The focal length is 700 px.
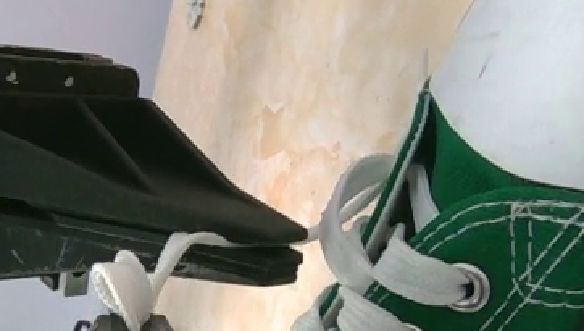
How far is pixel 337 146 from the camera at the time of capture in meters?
0.308

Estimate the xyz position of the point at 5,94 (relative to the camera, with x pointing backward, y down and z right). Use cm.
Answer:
(-18.1, -2.0, -7.7)

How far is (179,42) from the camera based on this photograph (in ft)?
2.014

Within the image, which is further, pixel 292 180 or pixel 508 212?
pixel 292 180

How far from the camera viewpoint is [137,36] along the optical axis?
716 millimetres

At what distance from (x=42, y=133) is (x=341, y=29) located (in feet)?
0.552

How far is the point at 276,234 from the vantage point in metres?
0.164

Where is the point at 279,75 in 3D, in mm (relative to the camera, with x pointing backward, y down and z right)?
(-380, -47, -8)

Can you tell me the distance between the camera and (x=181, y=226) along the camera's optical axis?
0.531 feet

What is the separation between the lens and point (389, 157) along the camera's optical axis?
0.182m

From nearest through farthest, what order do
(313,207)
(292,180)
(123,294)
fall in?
(123,294), (313,207), (292,180)

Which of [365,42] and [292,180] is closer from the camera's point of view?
[365,42]

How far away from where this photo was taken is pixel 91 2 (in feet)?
2.254

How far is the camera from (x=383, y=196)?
17.3cm

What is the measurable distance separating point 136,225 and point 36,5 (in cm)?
57.9

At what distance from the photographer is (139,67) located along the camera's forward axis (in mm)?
729

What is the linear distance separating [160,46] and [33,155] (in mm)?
586

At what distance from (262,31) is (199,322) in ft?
0.621

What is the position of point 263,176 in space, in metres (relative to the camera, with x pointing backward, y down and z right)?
(-0.382, 0.006, -0.016)

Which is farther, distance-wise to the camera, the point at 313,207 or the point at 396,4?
the point at 313,207

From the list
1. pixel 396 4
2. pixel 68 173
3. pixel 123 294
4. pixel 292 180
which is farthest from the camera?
pixel 292 180

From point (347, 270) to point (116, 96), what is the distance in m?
0.093
